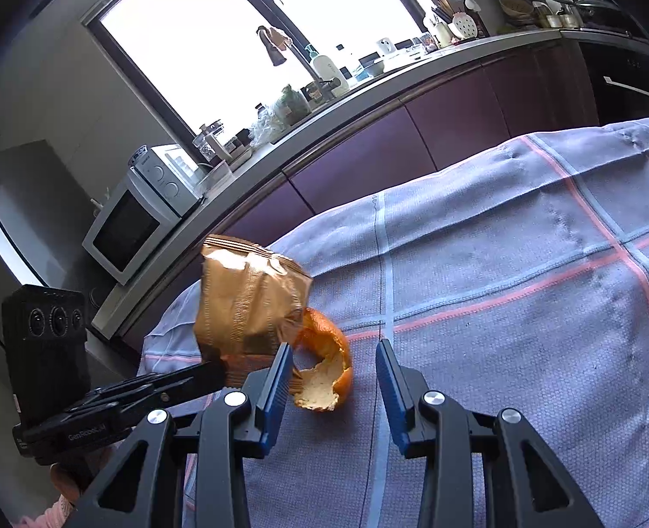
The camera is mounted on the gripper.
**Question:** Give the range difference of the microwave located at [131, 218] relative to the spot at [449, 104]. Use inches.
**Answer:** 4.9 in

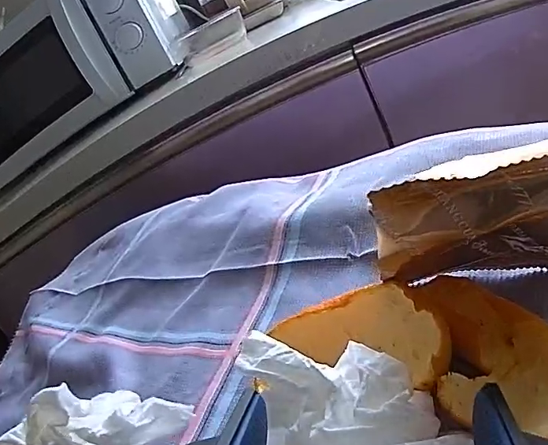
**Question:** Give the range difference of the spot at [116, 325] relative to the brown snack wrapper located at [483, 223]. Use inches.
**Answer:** 7.4 in

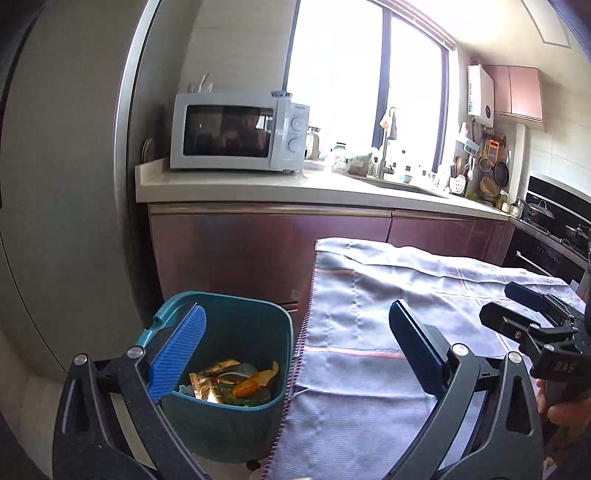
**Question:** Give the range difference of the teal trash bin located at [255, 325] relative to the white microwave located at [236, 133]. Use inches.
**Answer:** -11.5 in

